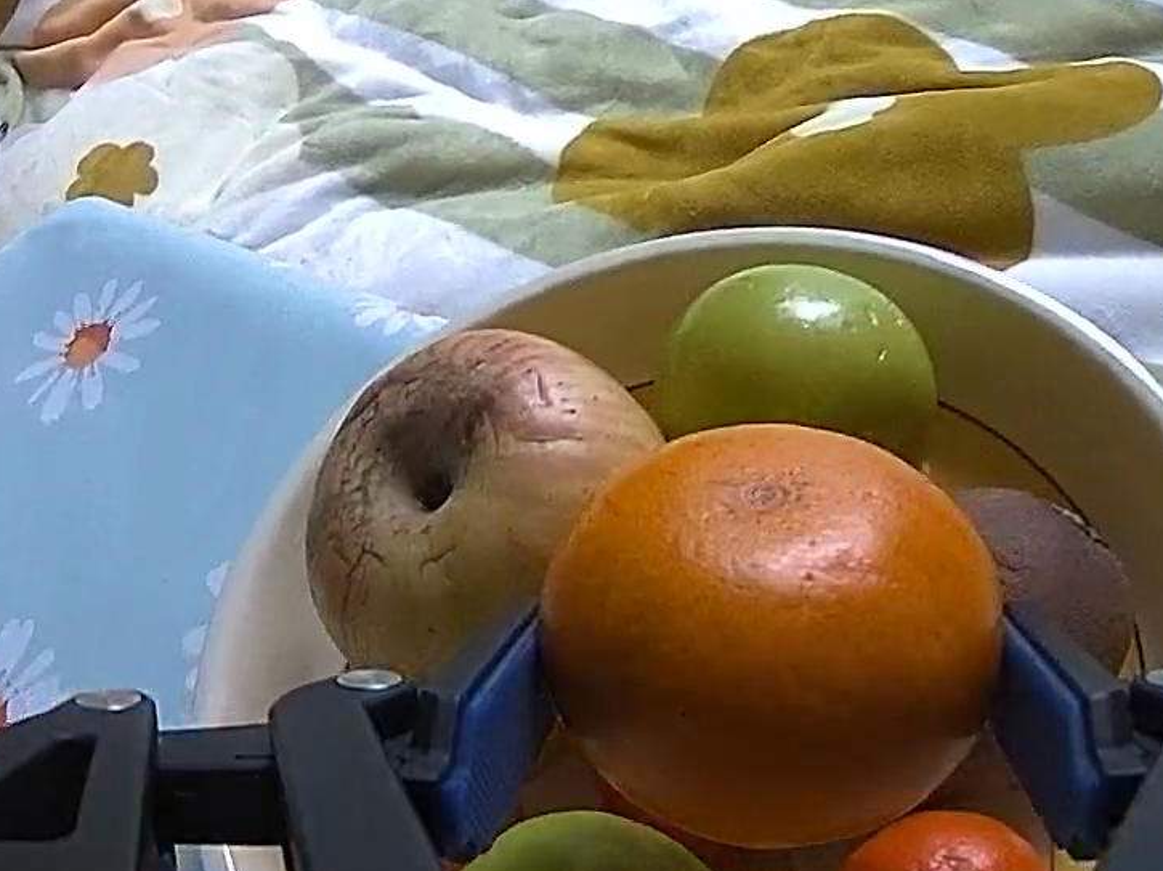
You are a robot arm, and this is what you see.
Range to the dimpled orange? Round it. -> The dimpled orange lies at roughly 12cm from the camera.
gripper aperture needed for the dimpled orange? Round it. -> The real-world width of the dimpled orange is close to 5cm.
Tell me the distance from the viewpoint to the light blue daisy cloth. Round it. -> In camera coordinates, the light blue daisy cloth has a depth of 30cm.
